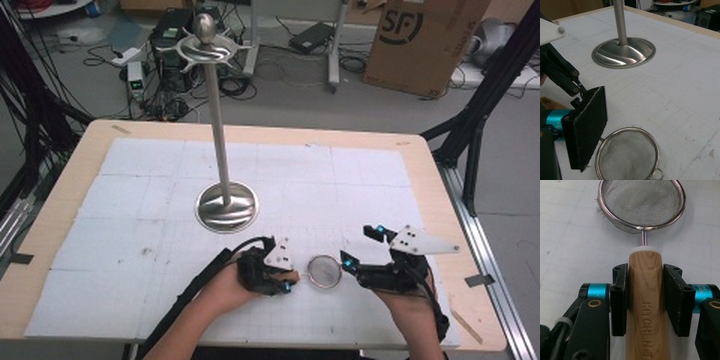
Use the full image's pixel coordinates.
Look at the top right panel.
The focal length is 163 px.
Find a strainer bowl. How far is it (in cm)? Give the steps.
Position in the image: (626, 155)
Endpoints: (597, 153), (658, 153)
Apparent size = 658 - 597 = 61 px
Physical size: about 7.1 cm
Depth = focal length * physical size / apparent size = 163 * 7.1 / 61 = 19.0 cm
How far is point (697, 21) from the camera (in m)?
1.655
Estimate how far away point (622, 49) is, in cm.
37.1
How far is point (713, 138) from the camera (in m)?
0.202
